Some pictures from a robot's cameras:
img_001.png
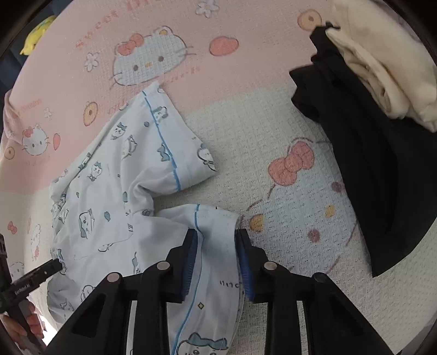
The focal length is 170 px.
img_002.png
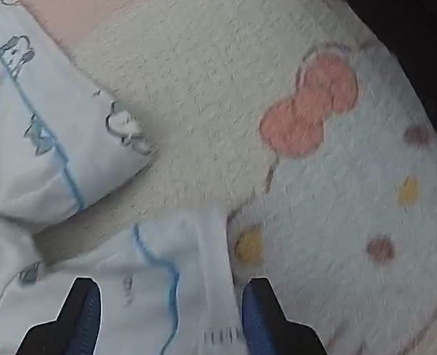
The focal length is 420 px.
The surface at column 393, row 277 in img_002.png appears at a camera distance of 139 mm.
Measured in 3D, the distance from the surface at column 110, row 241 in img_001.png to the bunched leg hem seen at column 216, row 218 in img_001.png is 129 mm.
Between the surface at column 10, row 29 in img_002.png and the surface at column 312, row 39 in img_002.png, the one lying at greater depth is the surface at column 10, row 29 in img_002.png.
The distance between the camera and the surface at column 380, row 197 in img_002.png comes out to 153 mm.
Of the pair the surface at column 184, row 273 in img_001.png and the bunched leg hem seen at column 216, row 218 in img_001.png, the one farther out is the bunched leg hem seen at column 216, row 218 in img_001.png.
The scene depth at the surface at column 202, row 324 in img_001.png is 96 mm.
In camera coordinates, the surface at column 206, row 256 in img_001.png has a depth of 117 mm.
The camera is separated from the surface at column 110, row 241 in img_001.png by 154 mm.
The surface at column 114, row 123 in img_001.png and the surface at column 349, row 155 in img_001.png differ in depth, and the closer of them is the surface at column 349, row 155 in img_001.png.
